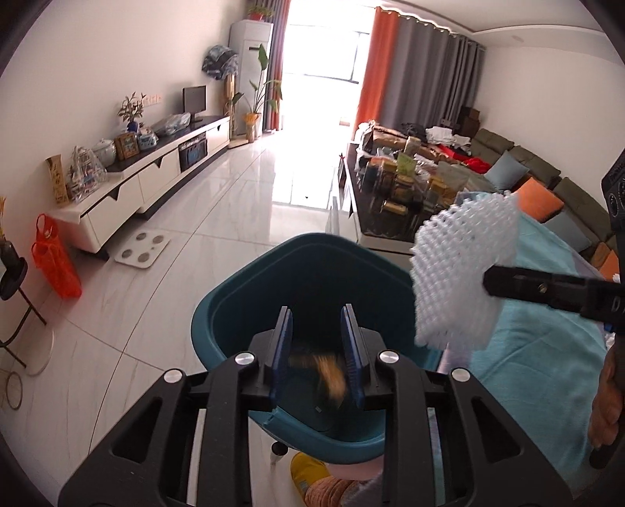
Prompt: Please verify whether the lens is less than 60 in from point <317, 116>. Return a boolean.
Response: False

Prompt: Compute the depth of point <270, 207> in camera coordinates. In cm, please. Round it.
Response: Roughly 154 cm from the viewpoint.

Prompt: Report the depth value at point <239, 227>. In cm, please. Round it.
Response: The depth is 133 cm.

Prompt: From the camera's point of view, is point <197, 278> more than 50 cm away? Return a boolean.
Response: True

